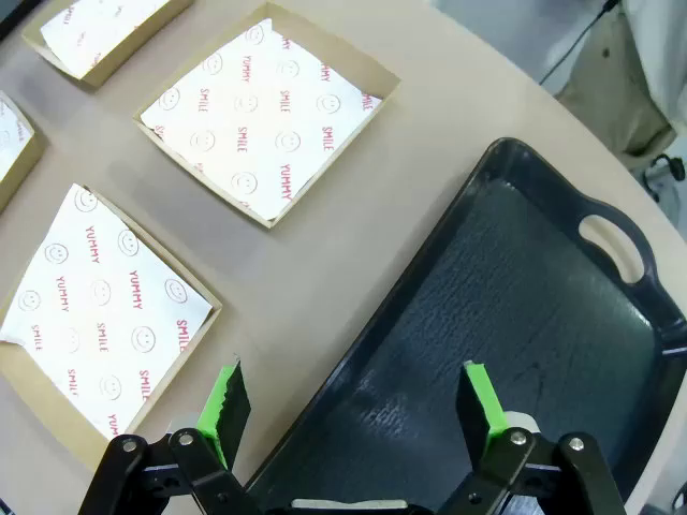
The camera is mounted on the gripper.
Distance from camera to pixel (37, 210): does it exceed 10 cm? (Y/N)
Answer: Y
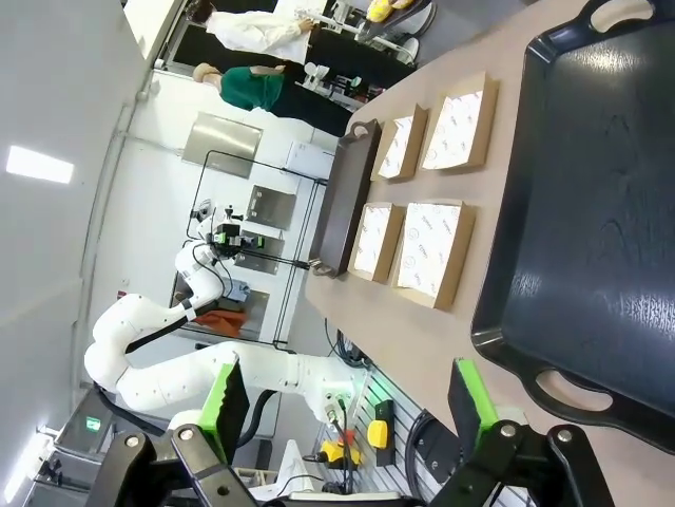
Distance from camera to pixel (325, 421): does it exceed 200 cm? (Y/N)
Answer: N
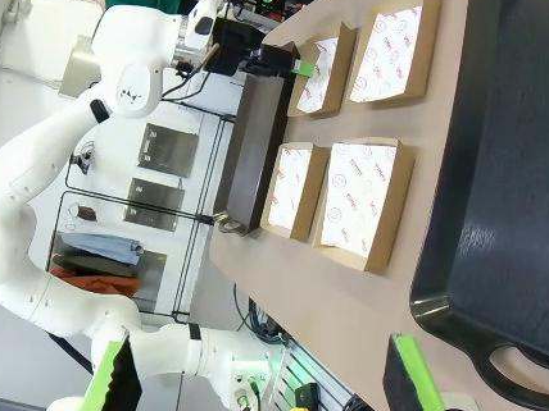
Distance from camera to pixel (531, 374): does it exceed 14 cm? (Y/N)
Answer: Y
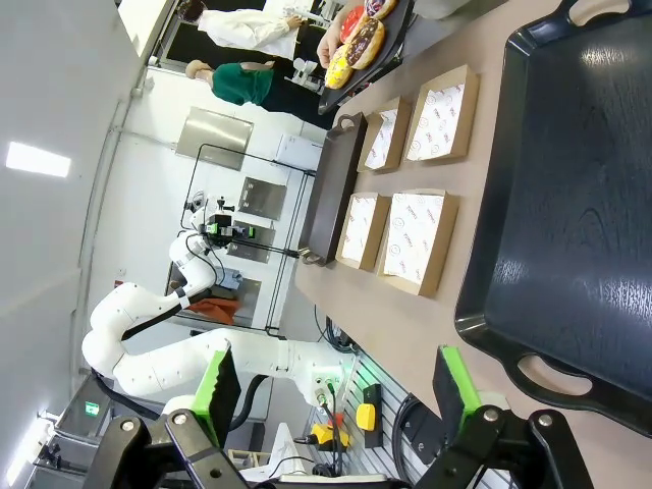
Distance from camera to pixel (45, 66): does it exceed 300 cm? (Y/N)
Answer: N
